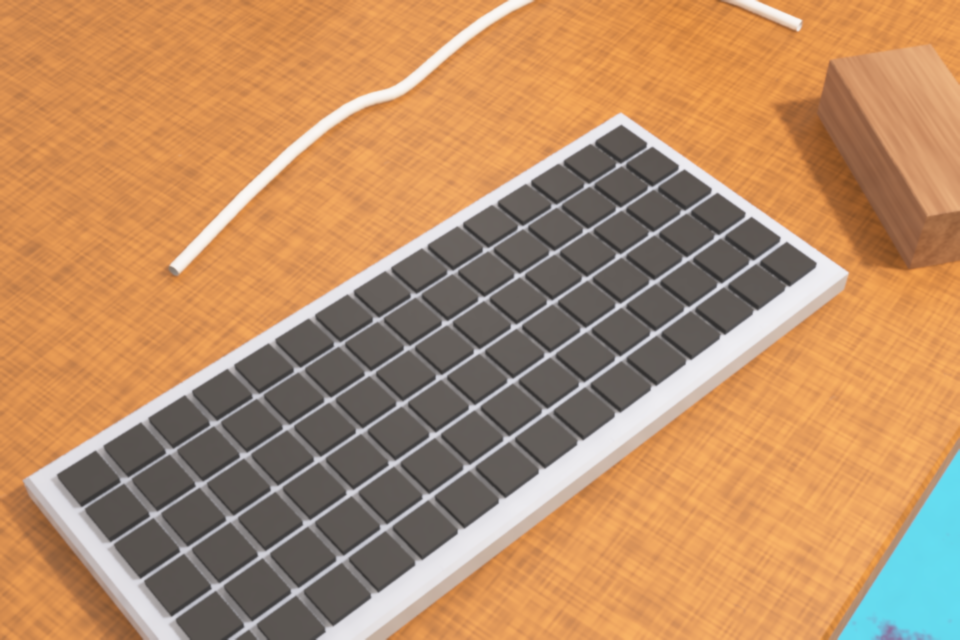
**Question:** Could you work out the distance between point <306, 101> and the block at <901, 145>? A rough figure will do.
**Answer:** 27 cm

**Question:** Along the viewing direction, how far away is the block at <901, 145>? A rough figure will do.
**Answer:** 59 cm

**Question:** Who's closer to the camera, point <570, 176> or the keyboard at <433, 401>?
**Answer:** the keyboard at <433, 401>

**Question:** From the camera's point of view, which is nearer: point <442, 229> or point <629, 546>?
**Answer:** point <629, 546>

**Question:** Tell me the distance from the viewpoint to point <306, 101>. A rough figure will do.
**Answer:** 66 cm

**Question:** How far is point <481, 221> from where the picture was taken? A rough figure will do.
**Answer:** 58 cm

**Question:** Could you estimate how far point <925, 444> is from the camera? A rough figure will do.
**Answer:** 53 cm

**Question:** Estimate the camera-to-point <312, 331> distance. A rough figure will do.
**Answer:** 54 cm

